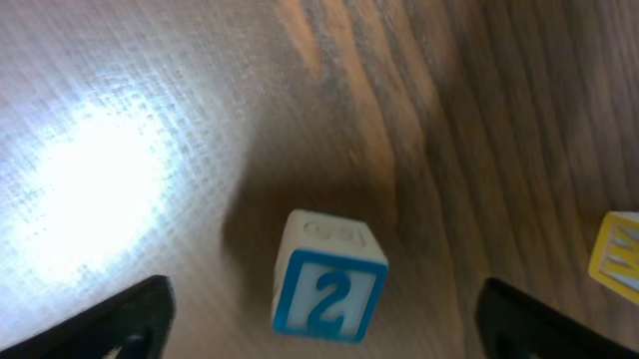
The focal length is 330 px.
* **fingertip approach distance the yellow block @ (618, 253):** 3 centimeters
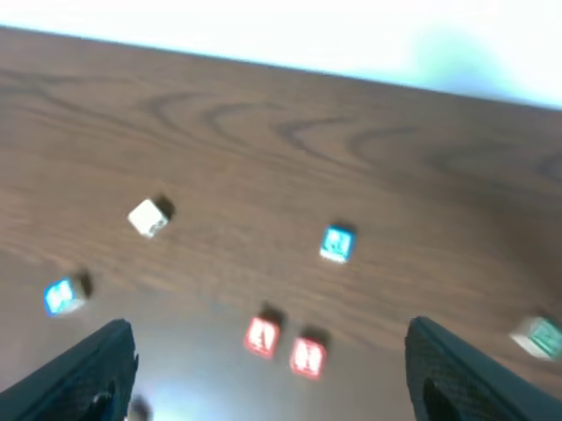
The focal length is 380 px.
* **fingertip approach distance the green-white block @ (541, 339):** 23 centimeters
